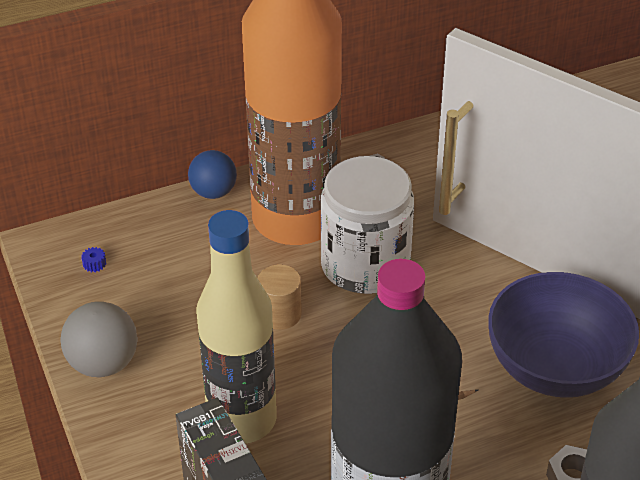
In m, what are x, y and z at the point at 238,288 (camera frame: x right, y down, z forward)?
(-0.062, 0.037, 1.030)

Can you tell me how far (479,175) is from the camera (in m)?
1.26

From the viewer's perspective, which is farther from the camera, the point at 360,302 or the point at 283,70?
the point at 360,302

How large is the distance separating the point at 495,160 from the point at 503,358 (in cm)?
19.4

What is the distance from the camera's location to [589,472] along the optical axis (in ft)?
3.06

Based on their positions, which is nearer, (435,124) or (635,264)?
(635,264)

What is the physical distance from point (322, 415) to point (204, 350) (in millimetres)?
144

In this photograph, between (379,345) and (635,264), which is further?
(635,264)

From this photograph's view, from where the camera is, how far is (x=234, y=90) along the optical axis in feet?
4.86

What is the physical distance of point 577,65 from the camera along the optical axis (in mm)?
1674

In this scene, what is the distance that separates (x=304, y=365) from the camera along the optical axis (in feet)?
3.95

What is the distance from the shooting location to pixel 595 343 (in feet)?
3.97

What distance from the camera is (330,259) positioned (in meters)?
1.25

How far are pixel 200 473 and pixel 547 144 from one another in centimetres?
41.8

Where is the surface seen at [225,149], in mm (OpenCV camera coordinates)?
(-108, -103, 1535)

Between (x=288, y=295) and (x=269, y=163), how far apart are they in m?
0.13

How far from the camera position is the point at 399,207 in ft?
3.94
